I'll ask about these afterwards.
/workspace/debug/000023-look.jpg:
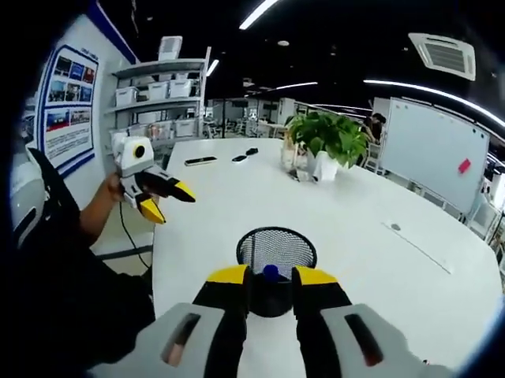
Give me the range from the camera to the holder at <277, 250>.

0.207 m

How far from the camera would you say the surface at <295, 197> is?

0.518 m

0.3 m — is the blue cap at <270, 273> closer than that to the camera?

yep

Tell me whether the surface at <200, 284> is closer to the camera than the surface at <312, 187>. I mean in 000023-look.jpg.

yep

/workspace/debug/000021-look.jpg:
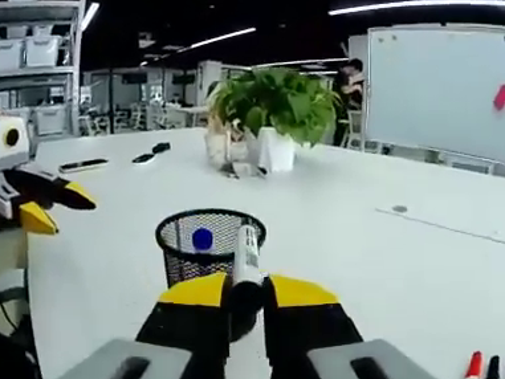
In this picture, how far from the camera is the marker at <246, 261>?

0.134 m

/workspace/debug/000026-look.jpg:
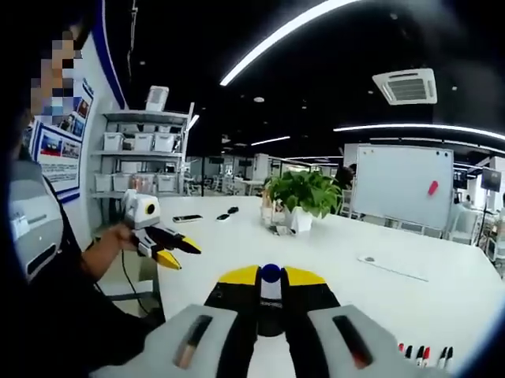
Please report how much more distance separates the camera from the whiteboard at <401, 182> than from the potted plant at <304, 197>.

0.254 m

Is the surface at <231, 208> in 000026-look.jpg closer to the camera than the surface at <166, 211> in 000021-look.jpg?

nope

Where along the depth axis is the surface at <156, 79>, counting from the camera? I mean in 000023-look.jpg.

2.471 m

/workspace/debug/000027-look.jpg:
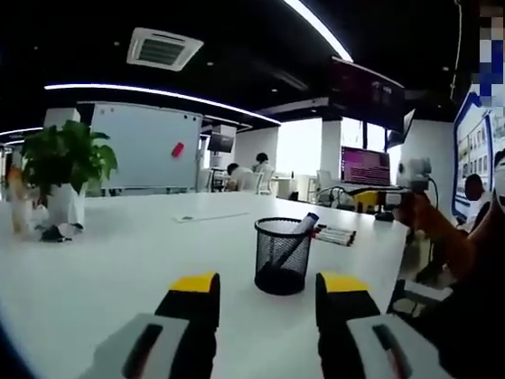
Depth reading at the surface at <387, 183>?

0.979 m

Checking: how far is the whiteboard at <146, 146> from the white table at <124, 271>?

1.196 m

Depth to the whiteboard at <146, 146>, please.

1.218 m

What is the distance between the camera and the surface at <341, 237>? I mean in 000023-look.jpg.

0.350 m

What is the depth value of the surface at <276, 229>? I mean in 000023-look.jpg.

0.209 m

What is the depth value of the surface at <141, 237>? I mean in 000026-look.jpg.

0.252 m

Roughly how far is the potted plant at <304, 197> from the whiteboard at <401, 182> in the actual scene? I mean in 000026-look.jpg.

0.930 m

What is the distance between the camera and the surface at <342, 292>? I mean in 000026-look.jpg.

0.318 m

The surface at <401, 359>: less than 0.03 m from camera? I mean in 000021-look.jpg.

nope

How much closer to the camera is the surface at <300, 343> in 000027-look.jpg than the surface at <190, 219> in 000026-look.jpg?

0.680 m

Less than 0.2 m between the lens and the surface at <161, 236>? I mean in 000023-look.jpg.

nope

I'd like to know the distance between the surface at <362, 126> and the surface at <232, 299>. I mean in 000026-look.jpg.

4.411 m

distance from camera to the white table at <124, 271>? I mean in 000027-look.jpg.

0.257 m

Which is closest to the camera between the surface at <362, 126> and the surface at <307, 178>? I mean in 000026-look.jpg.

the surface at <307, 178>

